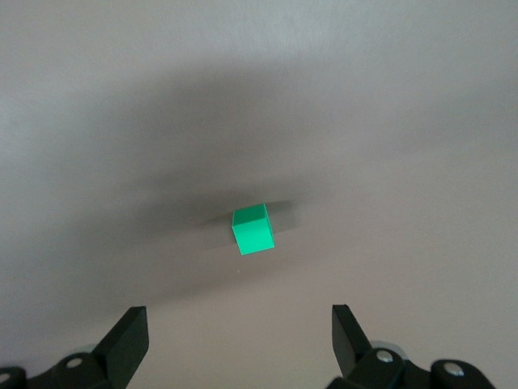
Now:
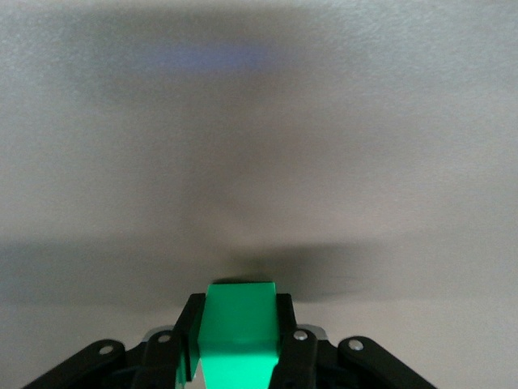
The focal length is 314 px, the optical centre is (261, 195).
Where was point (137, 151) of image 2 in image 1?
[195, 154]
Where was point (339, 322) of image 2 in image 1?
[305, 220]
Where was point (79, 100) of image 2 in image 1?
[170, 138]
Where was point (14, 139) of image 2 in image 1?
[144, 160]
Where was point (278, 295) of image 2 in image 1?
[269, 208]
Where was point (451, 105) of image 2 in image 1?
[317, 106]
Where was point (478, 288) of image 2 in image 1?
[365, 186]
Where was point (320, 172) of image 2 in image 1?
[273, 145]
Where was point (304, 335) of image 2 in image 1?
on the gripper
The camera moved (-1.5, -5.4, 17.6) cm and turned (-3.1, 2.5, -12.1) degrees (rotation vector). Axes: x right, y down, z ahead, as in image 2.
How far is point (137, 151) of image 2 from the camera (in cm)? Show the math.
Same point in image 1: (195, 154)
Lens distortion: small
With the camera's turn undone = (195, 154) rotated by (3.1, -2.5, 12.1) degrees = (192, 122)
Parallax in x = 192 - 137 = 55 px
Pixels from centre = 192 - 261 = -69 px
Depth = (focal length * move right - pixels from centre * move ahead) / parallax = (314 * (-1.5) - (-69) * 17.6) / 55 = (-471 - (-1214.4)) / 55 = 743.4 / 55 = 13.5 cm
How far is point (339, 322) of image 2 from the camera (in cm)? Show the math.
Same point in image 1: (305, 220)
Lens distortion: small
With the camera's turn undone = (305, 220) rotated by (3.1, -2.5, 12.1) degrees = (287, 210)
Parallax in y = 210 - 322 = -112 px
Pixels from centre = 210 - 195 = 15 px
Depth = (focal length * move down - pixels from centre * move ahead) / parallax = (314 * (-5.4) - 15 * 17.6) / (-112) = (-1695.6 - 264) / (-112) = -1959.6 / (-112) = 17.5 cm
